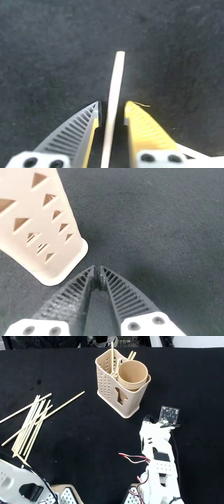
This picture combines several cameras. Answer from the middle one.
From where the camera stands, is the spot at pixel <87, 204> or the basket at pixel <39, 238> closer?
the basket at pixel <39, 238>
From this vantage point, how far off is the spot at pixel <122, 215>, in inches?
Somewhere near 8.6 in.
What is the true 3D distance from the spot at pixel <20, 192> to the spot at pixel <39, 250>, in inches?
~2.0 in
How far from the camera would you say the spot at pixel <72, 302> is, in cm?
Approximately 9.0 cm.
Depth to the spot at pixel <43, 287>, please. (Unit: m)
Around 0.177 m.
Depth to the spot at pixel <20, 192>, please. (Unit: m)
Close to 0.095 m.
